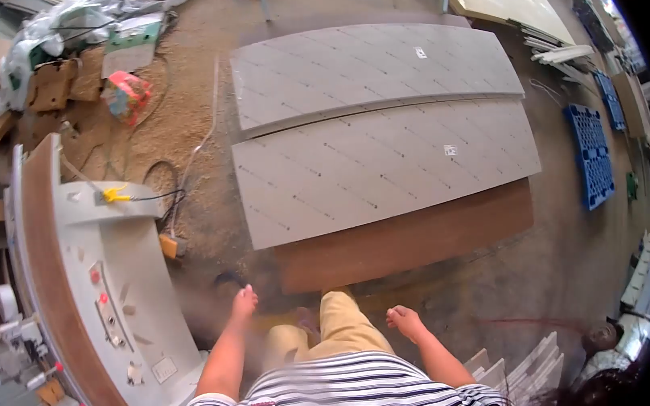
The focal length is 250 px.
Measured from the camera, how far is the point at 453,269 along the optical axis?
1.184 m

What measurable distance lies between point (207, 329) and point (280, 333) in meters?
0.664

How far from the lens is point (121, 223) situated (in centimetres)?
77.2

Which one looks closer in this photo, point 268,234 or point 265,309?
point 268,234

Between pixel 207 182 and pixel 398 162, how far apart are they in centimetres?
95.3

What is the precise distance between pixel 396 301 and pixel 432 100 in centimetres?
102.3

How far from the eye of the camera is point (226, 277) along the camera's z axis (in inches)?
45.79

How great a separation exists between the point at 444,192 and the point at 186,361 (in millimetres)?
1448

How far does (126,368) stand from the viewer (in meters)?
0.537

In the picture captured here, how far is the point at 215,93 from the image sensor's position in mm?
1174

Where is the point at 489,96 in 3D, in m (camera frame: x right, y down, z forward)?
(0.738, -0.466, 0.834)

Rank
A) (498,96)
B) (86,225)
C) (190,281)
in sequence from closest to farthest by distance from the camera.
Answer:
1. (86,225)
2. (498,96)
3. (190,281)

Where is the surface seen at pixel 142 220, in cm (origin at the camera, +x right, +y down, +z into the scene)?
(-84.1, 7.9, 91.3)

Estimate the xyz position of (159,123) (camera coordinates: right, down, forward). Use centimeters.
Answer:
(-96.0, -48.6, 116.5)

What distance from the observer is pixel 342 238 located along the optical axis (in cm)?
83.1

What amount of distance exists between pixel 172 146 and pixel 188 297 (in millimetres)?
855

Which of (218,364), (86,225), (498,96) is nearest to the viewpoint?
(218,364)

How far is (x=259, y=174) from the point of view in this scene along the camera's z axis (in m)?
0.801

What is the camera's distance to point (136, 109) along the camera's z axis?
111.8 cm

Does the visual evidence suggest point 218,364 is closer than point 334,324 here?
Yes

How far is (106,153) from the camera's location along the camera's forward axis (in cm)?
109.3

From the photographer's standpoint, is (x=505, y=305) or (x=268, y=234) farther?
(x=505, y=305)

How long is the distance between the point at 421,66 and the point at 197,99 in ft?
3.798
